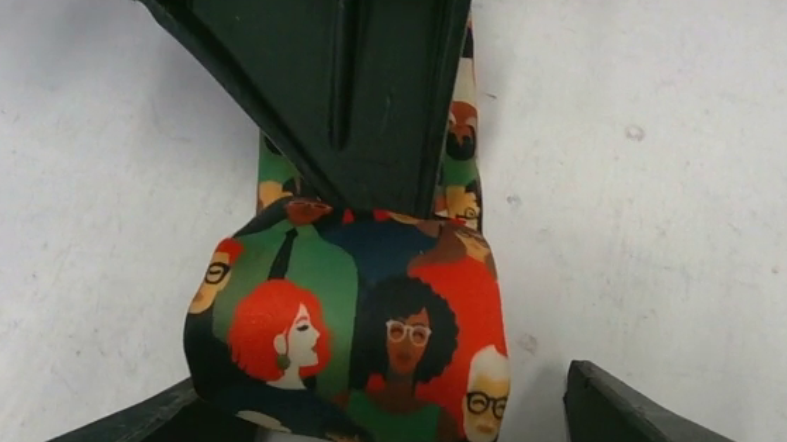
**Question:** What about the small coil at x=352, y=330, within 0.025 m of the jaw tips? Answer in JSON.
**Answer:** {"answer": false}

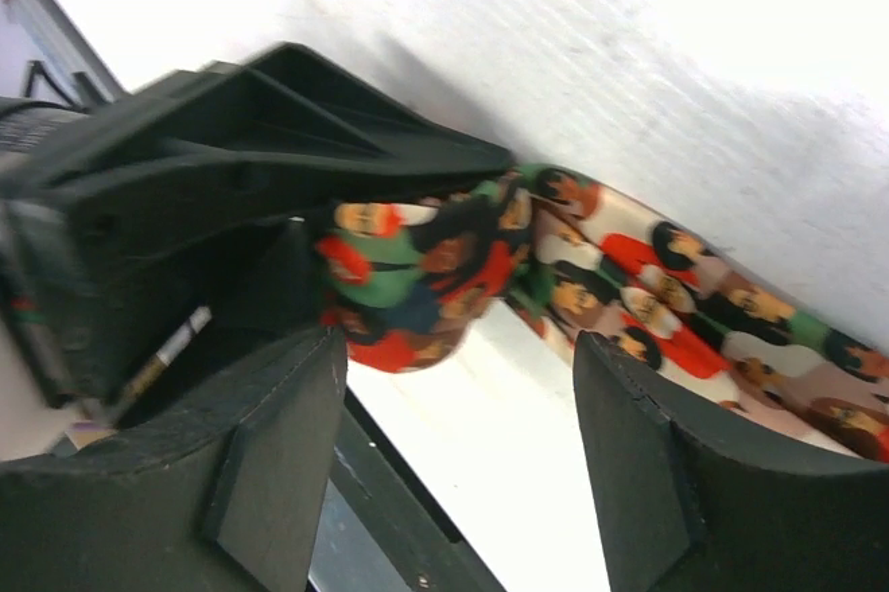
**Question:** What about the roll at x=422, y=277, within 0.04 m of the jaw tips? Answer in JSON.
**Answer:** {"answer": true}

